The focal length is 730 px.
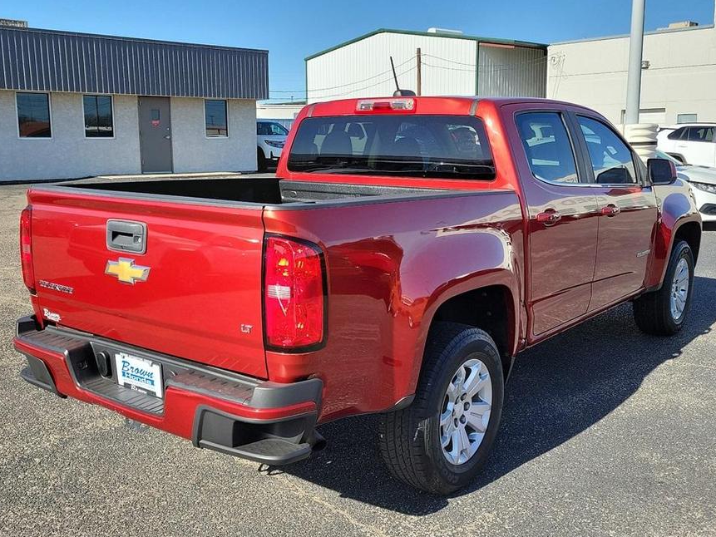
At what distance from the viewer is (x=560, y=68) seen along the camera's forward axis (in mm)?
35085

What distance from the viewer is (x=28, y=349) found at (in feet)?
11.3

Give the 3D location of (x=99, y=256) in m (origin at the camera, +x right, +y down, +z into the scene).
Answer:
(-1.13, -0.05, 3.17)

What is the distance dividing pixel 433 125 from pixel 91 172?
69.3 feet

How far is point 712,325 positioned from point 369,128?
12.7 ft

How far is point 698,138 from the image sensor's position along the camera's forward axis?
1705cm

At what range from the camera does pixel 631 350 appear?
227 inches

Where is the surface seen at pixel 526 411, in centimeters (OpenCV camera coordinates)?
(104, 88, 447)

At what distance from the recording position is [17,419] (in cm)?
424

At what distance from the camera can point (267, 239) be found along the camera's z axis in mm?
2627

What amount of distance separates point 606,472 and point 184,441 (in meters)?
2.24

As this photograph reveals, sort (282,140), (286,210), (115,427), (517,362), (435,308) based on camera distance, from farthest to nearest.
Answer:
(282,140)
(517,362)
(115,427)
(435,308)
(286,210)

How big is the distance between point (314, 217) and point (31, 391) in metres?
2.96

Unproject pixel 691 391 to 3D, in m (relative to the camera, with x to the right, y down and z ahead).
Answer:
(2.23, 0.82, 4.85)

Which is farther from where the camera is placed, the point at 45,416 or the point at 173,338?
the point at 45,416

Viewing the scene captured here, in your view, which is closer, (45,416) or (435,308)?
(435,308)

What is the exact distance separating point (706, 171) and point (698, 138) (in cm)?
455

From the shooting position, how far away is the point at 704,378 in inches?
201

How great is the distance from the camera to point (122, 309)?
313 centimetres

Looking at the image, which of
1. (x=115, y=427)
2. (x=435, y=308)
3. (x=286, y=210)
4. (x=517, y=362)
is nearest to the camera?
(x=286, y=210)

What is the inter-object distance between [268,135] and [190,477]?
82.3 feet

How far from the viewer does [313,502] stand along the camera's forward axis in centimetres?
339

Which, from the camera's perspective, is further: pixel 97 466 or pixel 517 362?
pixel 517 362
